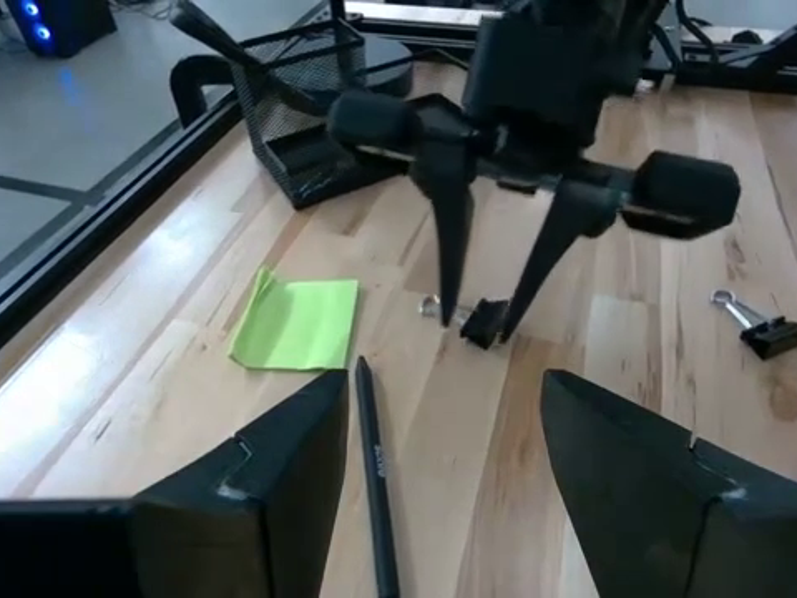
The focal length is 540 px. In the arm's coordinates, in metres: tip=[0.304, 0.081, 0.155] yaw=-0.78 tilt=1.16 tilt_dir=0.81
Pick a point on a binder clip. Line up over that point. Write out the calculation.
Binder clip: at (485, 324)
Going straight down, the gripper lands: below the picture
Offset right in the picture ≈ 0.031 m
Offset up in the picture ≈ 0.170 m
Picture right, in the arm's axes = (cos(yaw), sin(yaw)) = (cos(-0.78), sin(-0.78)) = (0.711, -0.703)
Picture up, in the arm's axes = (-sin(yaw), cos(yaw)) = (0.703, 0.711)
Move = offset right × picture right + offset up × picture up = 0.031 × (0.711, -0.703) + 0.170 × (0.703, 0.711) = (0.142, 0.099) m
New position = tip + move = (0.304, 0.081) + (0.142, 0.099) = (0.446, 0.180) m
Length of the move = √(0.142² + 0.099²) = 0.173 m
Lined up before the move (within 0.02 m)? 0.173 ≥ 0.02, so no
